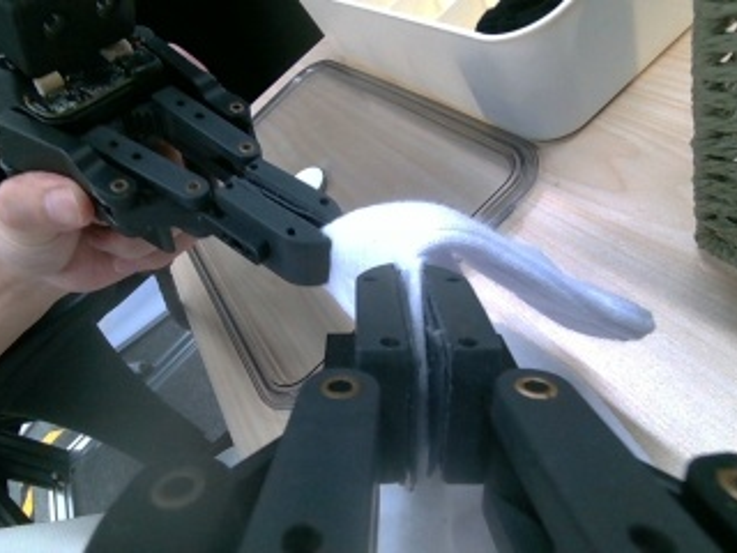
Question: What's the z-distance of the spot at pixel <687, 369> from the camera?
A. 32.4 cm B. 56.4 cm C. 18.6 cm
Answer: C

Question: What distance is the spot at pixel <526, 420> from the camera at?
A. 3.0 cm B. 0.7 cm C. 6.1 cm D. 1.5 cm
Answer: C

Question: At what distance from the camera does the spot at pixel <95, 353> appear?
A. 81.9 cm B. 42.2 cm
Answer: B

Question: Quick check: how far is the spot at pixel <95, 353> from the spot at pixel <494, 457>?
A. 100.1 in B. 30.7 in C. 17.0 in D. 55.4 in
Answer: C

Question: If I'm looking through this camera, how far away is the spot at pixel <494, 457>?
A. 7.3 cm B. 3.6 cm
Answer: A

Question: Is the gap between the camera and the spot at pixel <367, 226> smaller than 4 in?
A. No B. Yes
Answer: A

